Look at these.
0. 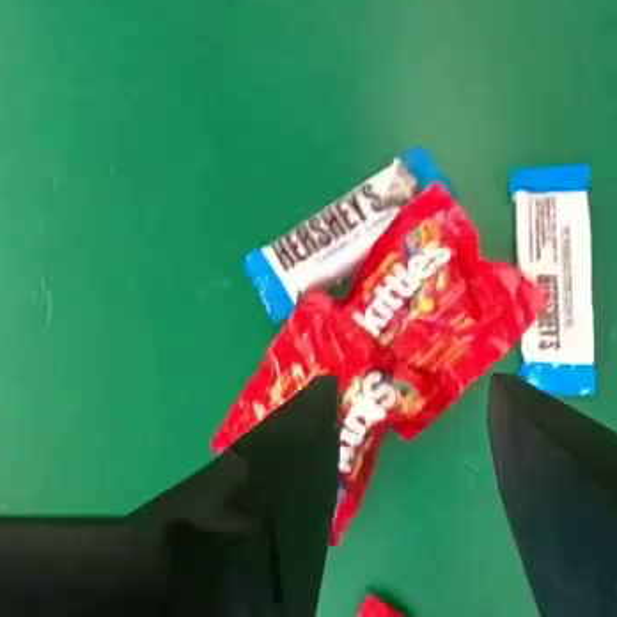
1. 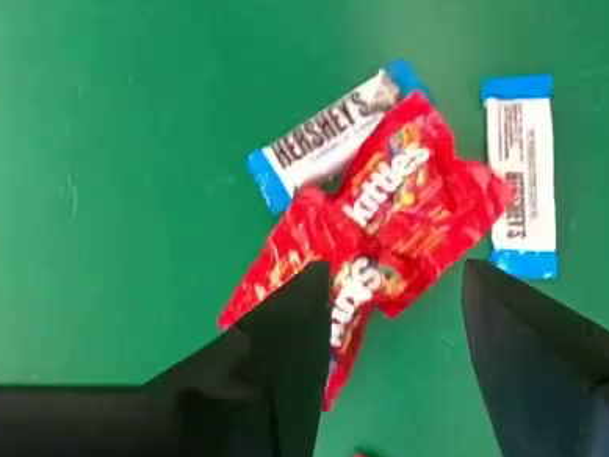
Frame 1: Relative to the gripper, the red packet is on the right.
